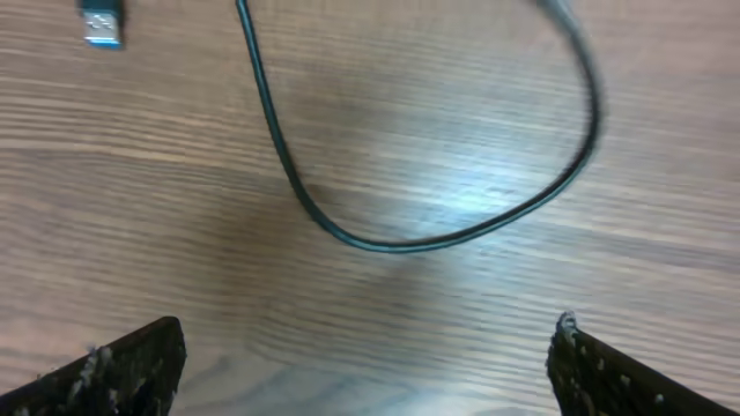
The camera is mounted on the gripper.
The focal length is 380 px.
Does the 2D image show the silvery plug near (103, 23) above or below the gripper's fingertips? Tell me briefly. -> The silvery plug near (103, 23) appears above the gripper's fingertips in the 2D image.
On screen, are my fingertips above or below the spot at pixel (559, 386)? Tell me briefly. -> The fingertips appear above the spot at pixel (559, 386) in the picture.
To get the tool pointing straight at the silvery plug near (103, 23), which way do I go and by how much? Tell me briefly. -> That's 0.127 meters left and 0.074 meters up.
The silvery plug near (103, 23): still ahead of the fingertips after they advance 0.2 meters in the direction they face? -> no
